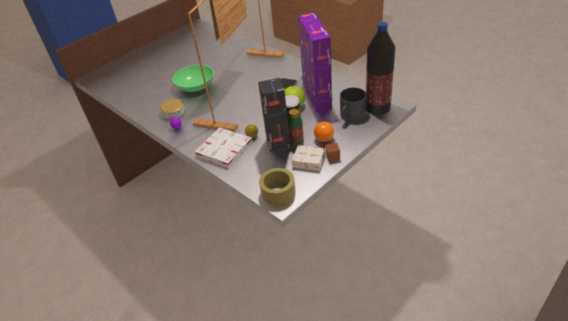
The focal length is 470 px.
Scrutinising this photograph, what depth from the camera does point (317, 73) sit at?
1.52 metres

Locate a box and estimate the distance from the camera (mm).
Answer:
[224, 147], 1496 mm

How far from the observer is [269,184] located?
1.38m

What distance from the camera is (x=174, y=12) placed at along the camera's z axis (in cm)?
216.8

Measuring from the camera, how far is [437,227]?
2.01m

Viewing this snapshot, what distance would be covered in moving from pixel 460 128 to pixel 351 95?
1126mm

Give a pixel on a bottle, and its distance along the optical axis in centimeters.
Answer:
(295, 128), 145.4 centimeters

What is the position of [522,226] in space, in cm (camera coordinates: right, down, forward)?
(101.2, 28.0, 197.1)

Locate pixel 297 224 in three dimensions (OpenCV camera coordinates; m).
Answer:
(0.059, 0.287, 2.088)

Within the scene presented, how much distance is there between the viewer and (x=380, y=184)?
2.23 metres

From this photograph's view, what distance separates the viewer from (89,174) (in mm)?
2464

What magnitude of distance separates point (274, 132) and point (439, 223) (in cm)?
98.0

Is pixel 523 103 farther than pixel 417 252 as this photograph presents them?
Yes

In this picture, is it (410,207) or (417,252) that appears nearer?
(417,252)

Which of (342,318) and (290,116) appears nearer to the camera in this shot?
(290,116)

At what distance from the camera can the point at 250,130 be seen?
1.52 metres

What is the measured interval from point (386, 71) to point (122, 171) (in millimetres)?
1467

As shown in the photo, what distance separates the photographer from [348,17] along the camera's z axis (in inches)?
111.16

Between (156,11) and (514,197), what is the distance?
181.8 centimetres

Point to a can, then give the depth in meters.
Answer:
(172, 108), 1.663 meters
